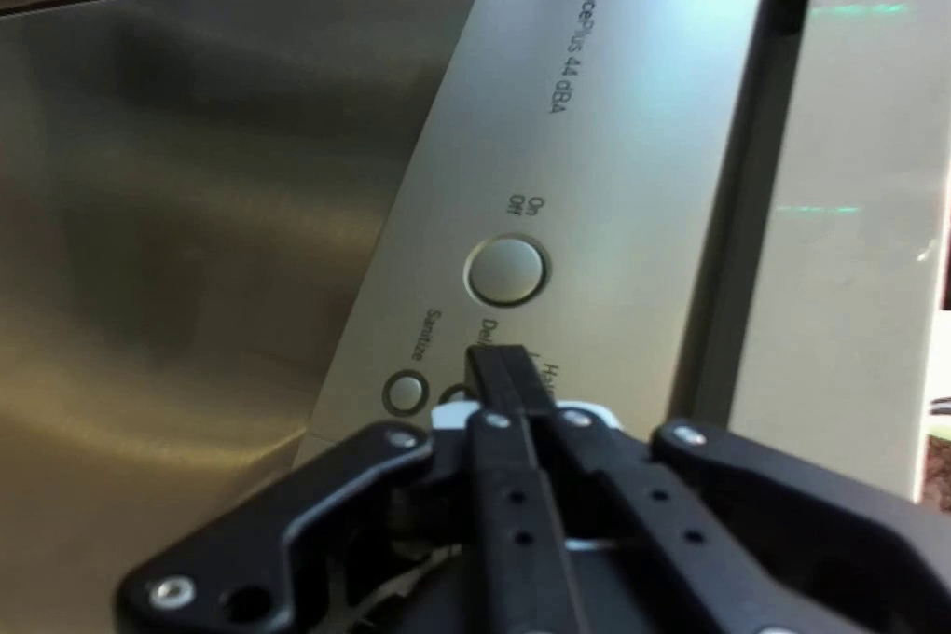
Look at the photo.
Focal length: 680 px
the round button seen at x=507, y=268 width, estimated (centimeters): 2
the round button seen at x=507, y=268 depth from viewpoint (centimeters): 19
